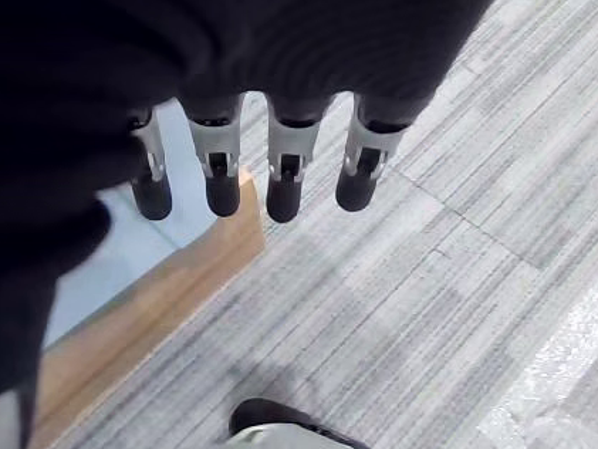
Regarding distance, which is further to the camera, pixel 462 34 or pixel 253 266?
pixel 253 266

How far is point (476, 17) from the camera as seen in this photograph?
0.257 feet

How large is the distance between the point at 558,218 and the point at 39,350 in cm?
69.2

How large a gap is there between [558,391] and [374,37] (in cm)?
60.3

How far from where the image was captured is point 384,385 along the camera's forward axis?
56.7cm

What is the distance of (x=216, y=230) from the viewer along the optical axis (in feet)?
1.74

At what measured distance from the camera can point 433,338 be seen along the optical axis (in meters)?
0.59

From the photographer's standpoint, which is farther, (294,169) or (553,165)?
(553,165)

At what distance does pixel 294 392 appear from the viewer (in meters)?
0.57

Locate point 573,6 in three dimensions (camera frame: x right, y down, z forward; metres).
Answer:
(0.417, -0.333, 0.773)

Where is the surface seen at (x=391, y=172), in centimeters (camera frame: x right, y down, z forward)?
(13.3, -7.4, 68.6)

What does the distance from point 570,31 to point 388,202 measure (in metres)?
0.39

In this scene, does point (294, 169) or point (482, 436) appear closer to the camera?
point (294, 169)

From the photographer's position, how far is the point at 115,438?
0.55 meters

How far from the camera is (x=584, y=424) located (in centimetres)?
53.8

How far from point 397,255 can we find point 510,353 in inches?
7.05

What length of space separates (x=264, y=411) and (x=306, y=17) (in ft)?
1.78

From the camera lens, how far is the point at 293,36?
0.237 feet

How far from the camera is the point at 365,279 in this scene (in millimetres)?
627

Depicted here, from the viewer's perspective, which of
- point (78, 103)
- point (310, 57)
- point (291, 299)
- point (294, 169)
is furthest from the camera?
point (291, 299)

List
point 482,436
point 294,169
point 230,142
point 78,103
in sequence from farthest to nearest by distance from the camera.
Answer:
point 482,436 > point 294,169 > point 230,142 > point 78,103

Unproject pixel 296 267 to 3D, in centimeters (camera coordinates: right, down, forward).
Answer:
(-0.5, 6.2, 63.7)

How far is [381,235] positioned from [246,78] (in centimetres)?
58.1
